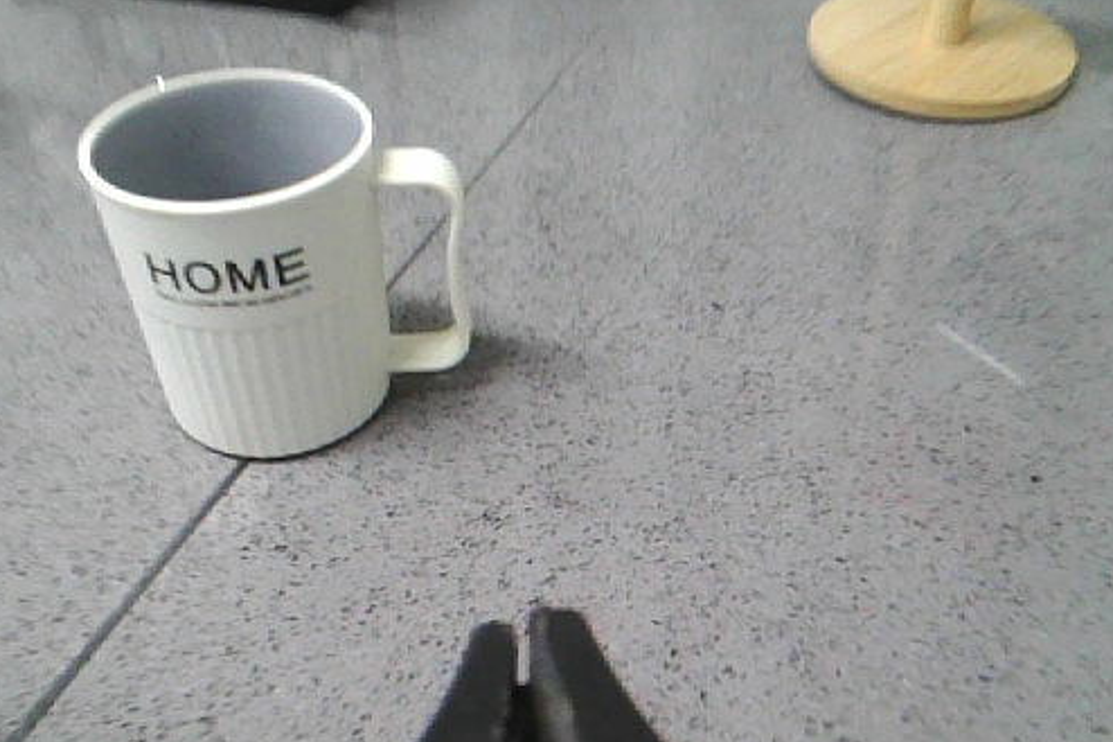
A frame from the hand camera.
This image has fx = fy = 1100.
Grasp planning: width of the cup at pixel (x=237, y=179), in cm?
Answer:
Roughly 9.9 cm.
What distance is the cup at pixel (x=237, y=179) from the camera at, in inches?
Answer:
Estimated at 13.8 in.
